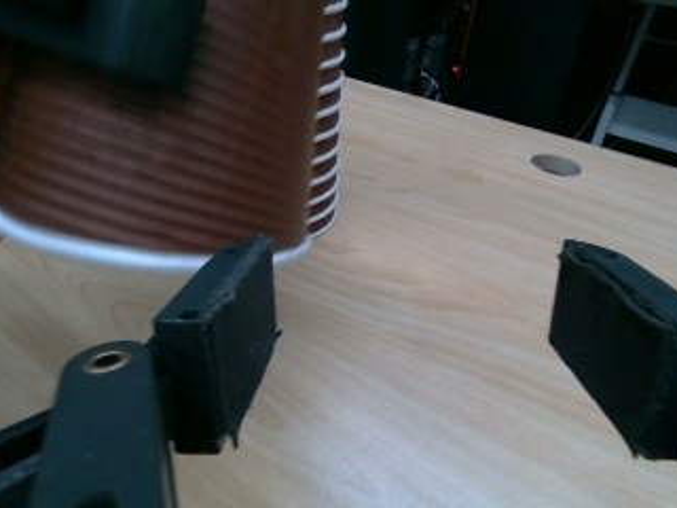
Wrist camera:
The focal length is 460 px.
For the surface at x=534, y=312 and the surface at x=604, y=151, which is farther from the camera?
The surface at x=604, y=151

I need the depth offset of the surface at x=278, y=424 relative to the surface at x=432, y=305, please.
About -2.5in

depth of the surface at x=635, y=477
About 7.4in

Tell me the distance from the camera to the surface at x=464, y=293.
About 11.1in

